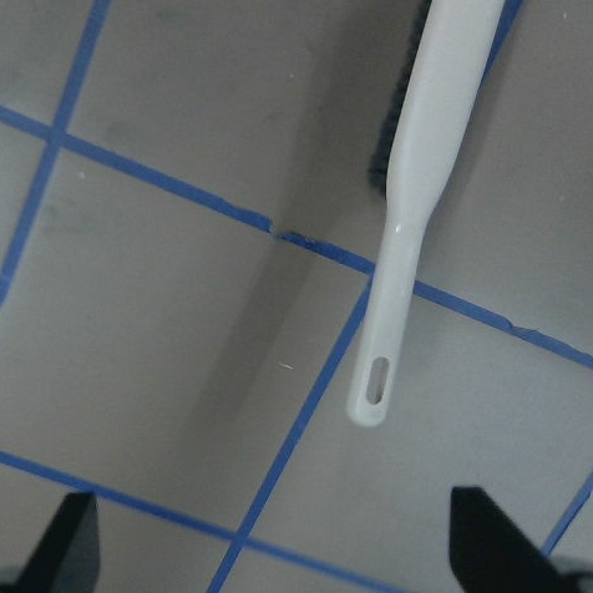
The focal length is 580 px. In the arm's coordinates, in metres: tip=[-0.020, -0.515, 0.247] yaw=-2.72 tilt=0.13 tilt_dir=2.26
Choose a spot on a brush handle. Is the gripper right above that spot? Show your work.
Brush handle: at (393, 268)
Where the gripper would land: (233, 299)
Error right in the image ≈ 0.095 m
Error up in the image ≈ 0.031 m
Image right, in the arm's axes = (cos(yaw), sin(yaw)) = (cos(-2.72), sin(-2.72)) = (-0.912, -0.409)
Image up, in the arm's axes = (-sin(yaw), cos(yaw)) = (0.409, -0.912)
Move = error right × image right + error up × image up = 0.095 × (-0.912, -0.409) + 0.031 × (0.409, -0.912) = (-0.074, -0.067) m
Goal = tip + move = (-0.020, -0.515) + (-0.074, -0.067) = (-0.094, -0.582) m
Distance to move = √((-0.074)² + (-0.067)²) = 0.100 m
Lined up (within 0.02 m)? 0.100 ≥ 0.02, so no
